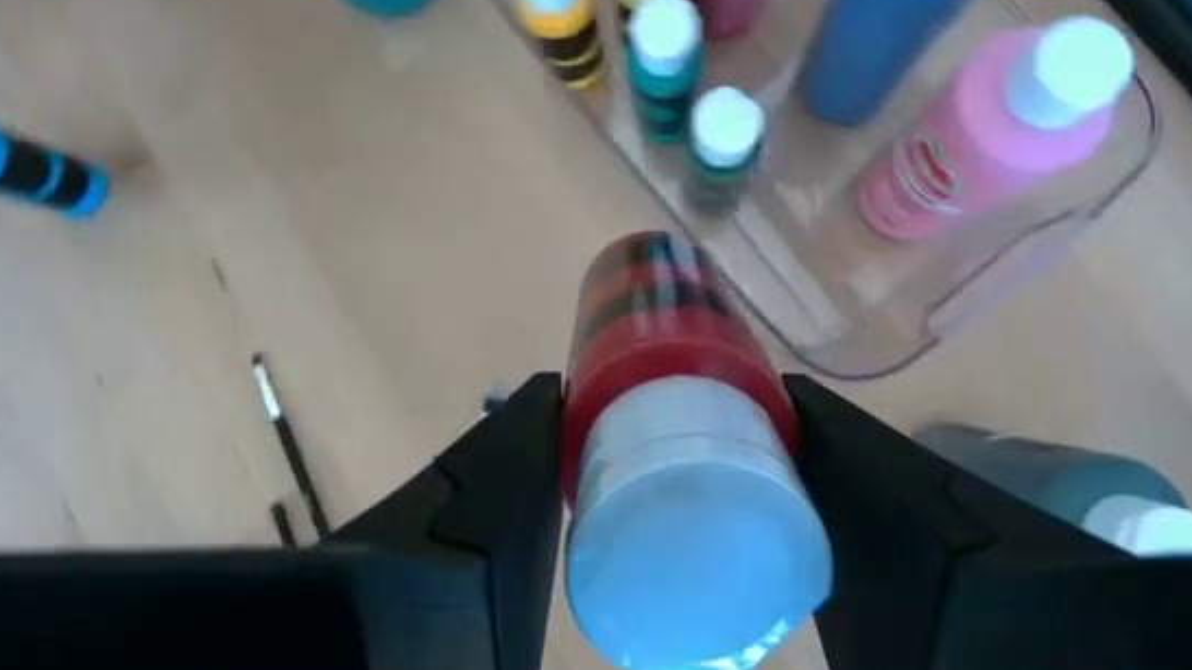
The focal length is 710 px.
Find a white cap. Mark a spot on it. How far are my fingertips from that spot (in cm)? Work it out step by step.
Where the fingertips would meet: at (679, 407), depth ≈ 10.9 cm
White cap: at (1066, 79), depth ≈ 20.7 cm
Ahead = object depth - fingertip depth = 20.7 - 10.9 = 9.8 cm
Right of the fingertips ≈ 12.3 cm
Down from the fingertips ≈ -7.9 cm
Total distance = √(ahead² + right² + down²) = √(9.8² + 12.3² + (-7.9)²) = 17.6 cm
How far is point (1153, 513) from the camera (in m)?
0.195
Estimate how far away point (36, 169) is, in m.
0.361
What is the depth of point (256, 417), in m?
0.385
